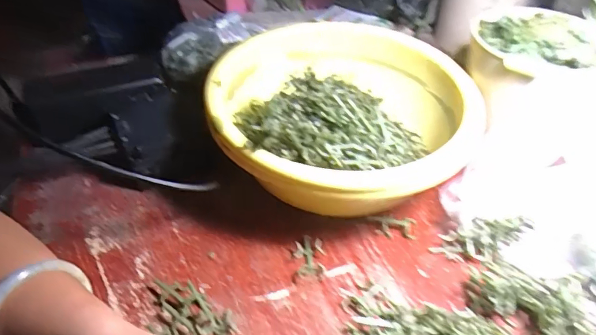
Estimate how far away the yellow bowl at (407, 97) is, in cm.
41.0
